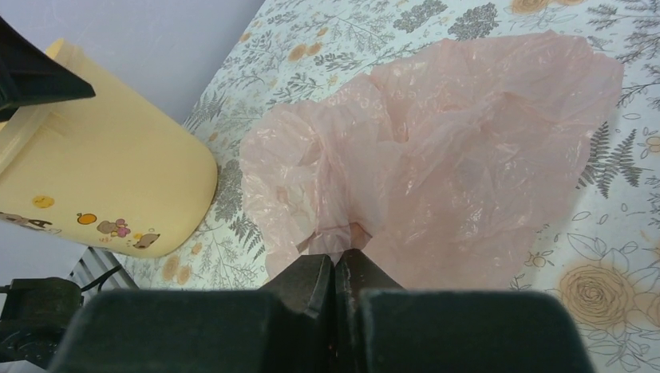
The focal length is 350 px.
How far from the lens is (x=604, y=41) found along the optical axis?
303mm

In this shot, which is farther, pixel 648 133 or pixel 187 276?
pixel 187 276

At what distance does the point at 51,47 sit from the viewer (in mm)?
446

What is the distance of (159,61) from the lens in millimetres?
712

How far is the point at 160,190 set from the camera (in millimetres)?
458

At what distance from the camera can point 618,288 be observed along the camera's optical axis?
0.724ft

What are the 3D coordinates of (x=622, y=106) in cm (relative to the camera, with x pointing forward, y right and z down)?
(27.0, 23.5, -6.4)

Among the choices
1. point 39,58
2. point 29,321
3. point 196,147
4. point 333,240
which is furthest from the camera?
point 196,147

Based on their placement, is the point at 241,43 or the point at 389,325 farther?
the point at 241,43

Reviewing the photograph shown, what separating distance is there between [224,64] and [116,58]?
0.201 m

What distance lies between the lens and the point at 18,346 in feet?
1.219

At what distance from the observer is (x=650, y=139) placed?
25.0 cm

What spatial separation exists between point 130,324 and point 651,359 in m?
0.281

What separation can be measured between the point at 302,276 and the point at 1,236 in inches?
30.34

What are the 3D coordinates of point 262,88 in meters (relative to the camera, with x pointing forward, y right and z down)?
(0.605, -0.117, -0.170)

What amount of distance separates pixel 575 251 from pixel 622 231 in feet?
0.104

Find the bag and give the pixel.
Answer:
(441, 153)

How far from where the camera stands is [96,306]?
0.111 feet
